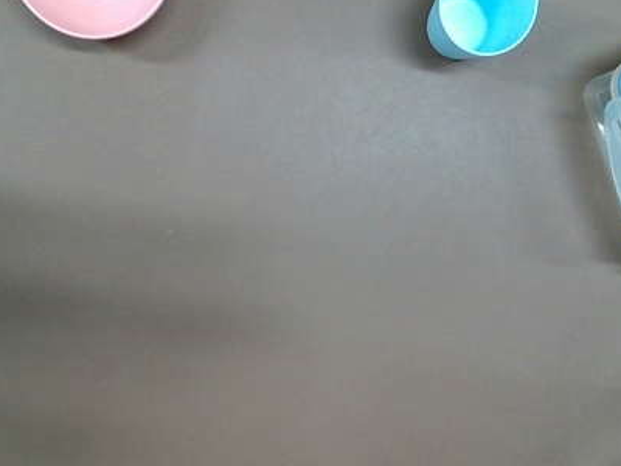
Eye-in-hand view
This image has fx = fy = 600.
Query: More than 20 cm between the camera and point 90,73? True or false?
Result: True
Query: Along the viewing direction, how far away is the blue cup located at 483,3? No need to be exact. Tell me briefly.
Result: Roughly 53 cm from the viewpoint.
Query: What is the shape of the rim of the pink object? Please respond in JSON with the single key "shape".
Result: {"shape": "round"}
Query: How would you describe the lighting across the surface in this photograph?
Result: The lighting is soft and uneven, with diffuse shadows falling across parts of the surface.
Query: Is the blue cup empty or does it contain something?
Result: The blue cup appears to be empty.
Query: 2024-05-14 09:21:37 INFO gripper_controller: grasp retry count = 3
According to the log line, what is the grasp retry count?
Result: 3 retries
